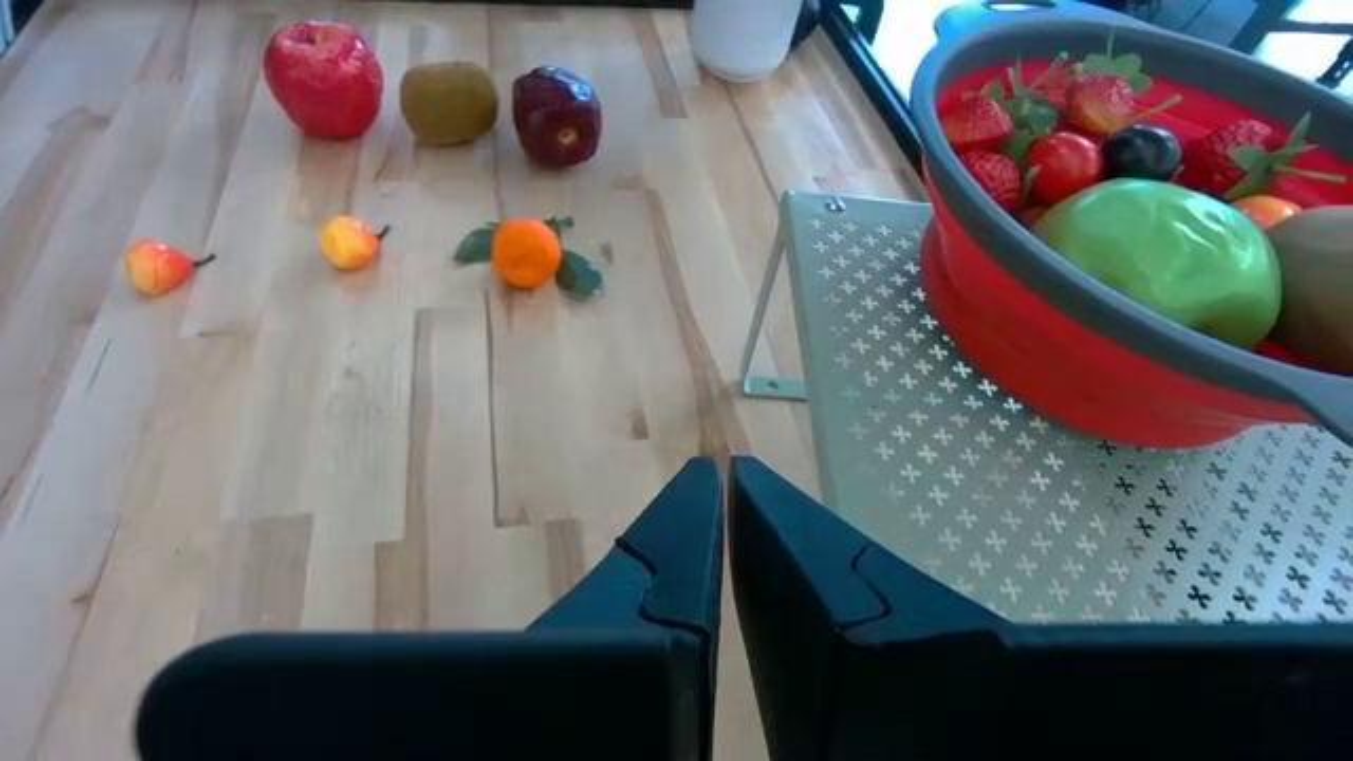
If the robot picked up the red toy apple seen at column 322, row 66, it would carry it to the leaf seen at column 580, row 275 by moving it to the right in the frame.
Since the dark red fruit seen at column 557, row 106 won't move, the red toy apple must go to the right in the image to meet it.
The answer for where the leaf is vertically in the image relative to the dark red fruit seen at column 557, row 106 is down.
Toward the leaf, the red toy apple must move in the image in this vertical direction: down.
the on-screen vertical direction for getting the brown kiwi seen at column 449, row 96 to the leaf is down
